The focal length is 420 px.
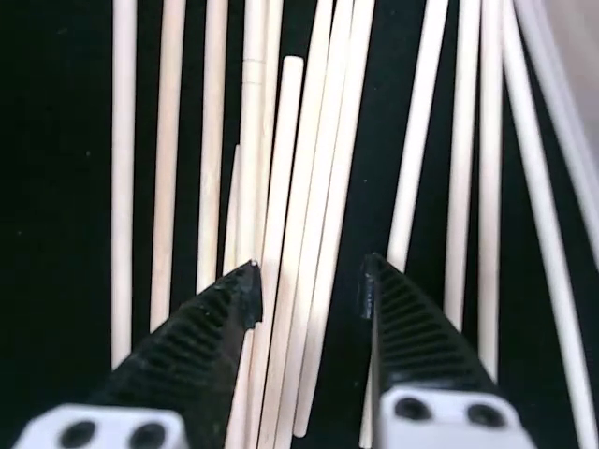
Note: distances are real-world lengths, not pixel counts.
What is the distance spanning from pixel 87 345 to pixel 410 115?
12.5 centimetres

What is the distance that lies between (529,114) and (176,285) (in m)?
0.121

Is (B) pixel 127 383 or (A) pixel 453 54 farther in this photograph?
(A) pixel 453 54

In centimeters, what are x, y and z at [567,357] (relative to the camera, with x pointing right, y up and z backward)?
(9.6, -4.9, -15.0)

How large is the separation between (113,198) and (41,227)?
0.024 metres

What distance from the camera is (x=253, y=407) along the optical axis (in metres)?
0.146

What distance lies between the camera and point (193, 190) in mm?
129

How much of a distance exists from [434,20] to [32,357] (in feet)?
0.531

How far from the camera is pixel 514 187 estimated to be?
13.6cm

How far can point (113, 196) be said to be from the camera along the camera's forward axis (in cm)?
12.7

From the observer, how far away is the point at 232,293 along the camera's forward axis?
4.46 inches

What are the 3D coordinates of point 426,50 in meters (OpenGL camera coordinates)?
(0.038, 0.049, -0.124)

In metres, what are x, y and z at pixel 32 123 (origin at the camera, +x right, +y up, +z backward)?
(-0.075, 0.027, -0.122)

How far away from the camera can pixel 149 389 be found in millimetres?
82

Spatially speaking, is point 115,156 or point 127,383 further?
point 115,156

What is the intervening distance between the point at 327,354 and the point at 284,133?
75 mm

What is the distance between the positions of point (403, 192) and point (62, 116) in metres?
0.103

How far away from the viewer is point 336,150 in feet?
0.421

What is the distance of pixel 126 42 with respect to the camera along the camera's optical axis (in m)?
0.119

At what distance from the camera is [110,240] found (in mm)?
131

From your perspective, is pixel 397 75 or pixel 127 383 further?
pixel 397 75
